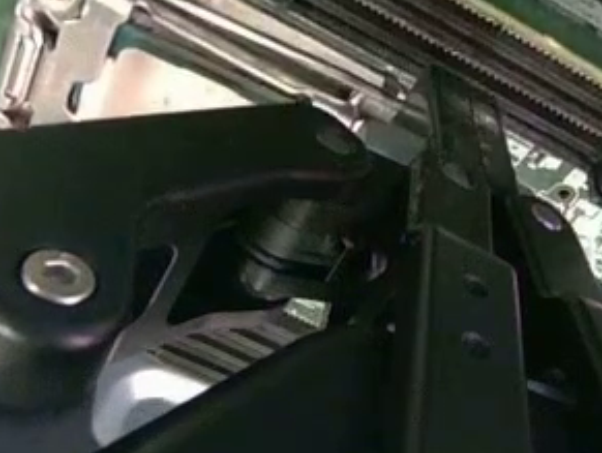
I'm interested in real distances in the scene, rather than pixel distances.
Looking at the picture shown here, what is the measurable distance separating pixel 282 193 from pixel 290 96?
0.067 m

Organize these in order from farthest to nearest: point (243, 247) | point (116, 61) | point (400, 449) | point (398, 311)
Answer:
point (116, 61) > point (243, 247) > point (398, 311) > point (400, 449)

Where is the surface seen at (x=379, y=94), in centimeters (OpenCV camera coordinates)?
(1.7, -2.8, 16.9)

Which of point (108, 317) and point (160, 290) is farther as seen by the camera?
point (160, 290)

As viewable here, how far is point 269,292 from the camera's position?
11.3 centimetres

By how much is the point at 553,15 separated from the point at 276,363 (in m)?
0.075

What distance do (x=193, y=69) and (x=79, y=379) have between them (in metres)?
0.102

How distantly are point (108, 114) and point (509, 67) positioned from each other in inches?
3.43

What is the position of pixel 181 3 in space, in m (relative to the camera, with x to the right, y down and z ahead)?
(-0.024, -0.045, 0.165)

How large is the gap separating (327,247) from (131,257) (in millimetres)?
38

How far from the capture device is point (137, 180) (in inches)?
3.60

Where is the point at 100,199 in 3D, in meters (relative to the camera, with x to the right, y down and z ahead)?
(-0.020, -0.003, 0.087)

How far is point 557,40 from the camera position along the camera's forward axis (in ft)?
0.392

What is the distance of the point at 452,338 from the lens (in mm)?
84

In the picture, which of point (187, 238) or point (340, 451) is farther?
point (187, 238)

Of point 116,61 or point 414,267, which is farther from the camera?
point 116,61

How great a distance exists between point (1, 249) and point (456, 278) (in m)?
0.048

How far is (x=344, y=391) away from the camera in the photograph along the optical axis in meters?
0.083

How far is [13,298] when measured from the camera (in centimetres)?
7.3

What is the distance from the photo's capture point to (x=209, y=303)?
0.110m

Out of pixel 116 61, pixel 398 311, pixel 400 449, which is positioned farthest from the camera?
pixel 116 61

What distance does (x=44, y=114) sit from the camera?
0.188 m

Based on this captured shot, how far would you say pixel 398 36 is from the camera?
0.516 ft
